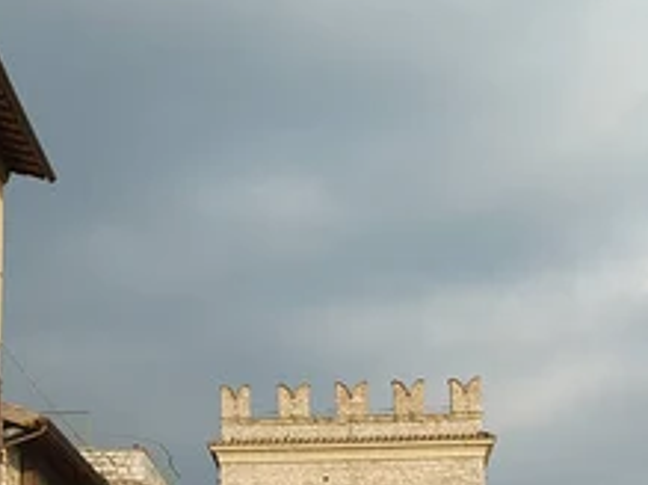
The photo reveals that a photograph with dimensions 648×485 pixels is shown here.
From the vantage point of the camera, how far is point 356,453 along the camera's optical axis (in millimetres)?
63383

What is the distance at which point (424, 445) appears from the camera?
6333 cm

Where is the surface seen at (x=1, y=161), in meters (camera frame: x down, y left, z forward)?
(-1.29, 5.07, 27.55)

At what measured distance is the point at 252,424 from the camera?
63.5 meters

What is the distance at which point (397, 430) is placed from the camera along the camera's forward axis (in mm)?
63479

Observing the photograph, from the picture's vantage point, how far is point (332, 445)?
63.1m

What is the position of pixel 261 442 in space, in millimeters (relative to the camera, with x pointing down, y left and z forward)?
(7155, 2225, 63099)

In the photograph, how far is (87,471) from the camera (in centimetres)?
3079

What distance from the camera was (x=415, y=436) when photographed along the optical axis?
2492 inches

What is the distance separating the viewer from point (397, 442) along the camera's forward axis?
6328 cm

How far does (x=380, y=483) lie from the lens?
63.3 meters
